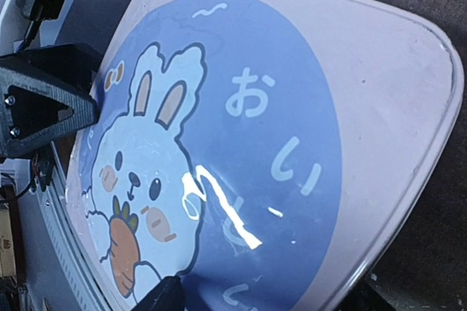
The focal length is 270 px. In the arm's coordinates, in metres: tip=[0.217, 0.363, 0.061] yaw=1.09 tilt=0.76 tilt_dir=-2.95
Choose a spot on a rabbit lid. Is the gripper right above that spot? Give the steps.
Rabbit lid: pixel (141, 165)
Where the gripper would land: (261, 290)
Gap right in the image ≈ -0.050 m
Gap up in the image ≈ 0.050 m
Image right, in the arm's axes = (cos(yaw), sin(yaw)) = (cos(1.09), sin(1.09)) = (0.462, 0.887)
Image up, in the arm's axes = (-sin(yaw), cos(yaw)) = (-0.887, 0.462)
Move = gap right · image right + gap up · image up = -0.050 · (0.462, 0.887) + 0.050 · (-0.887, 0.462) = (-0.067, -0.021) m
Goal = tip + move = (0.217, 0.363) + (-0.067, -0.021) = (0.150, 0.342) m
Length of the move = √((-0.067)² + (-0.021)²) = 0.070 m
Lined up (within 0.02 m)? 0.070 ≥ 0.02, so no
